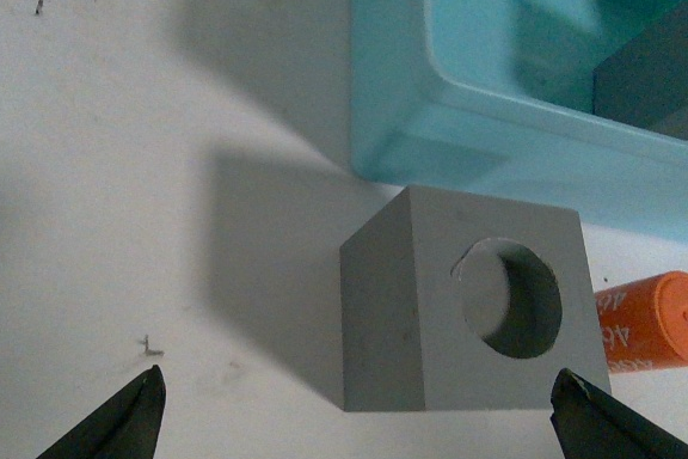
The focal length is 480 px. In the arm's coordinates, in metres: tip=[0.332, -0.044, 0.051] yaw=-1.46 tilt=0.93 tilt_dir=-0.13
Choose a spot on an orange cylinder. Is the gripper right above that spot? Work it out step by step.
Orange cylinder: at (642, 313)
Spot straight below the gripper: (228, 419)
Gap right in the picture: about 0.176 m
Gap up in the picture: about 0.049 m
Picture right, in the arm's axes = (cos(yaw), sin(yaw)) = (cos(-1.46), sin(-1.46)) = (0.111, -0.994)
Picture up, in the arm's axes = (-sin(yaw), cos(yaw)) = (0.994, 0.111)
Move = gap right * picture right + gap up * picture up = 0.176 * (0.111, -0.994) + 0.049 * (0.994, 0.111) = (0.068, -0.170) m
Target = tip + move = (0.332, -0.044) + (0.068, -0.170) = (0.400, -0.214) m
Length of the move = sqrt(0.068^2 + (-0.170)^2) = 0.183 m
Lined up (within 0.02 m)? 0.183 >= 0.02, so no
